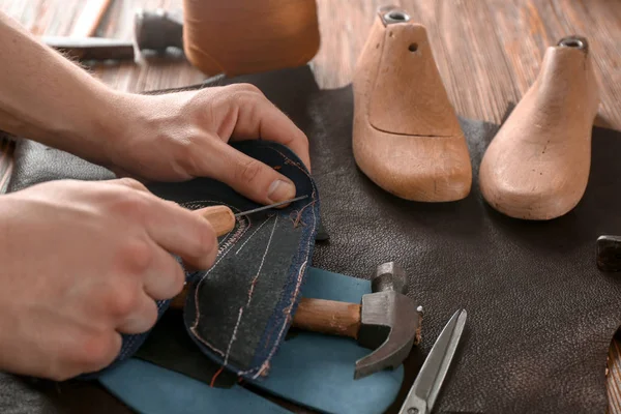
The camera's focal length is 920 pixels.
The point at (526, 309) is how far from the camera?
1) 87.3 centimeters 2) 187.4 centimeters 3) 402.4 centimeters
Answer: 1
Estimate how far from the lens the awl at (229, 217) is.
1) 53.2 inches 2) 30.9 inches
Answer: 2
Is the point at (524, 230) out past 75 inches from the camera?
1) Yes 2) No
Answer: 2
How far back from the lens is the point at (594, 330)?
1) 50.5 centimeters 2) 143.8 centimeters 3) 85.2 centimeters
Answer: 3
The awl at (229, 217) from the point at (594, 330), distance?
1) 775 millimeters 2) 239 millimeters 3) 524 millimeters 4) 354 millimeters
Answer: 4
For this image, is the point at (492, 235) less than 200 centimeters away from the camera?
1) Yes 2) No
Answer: 1
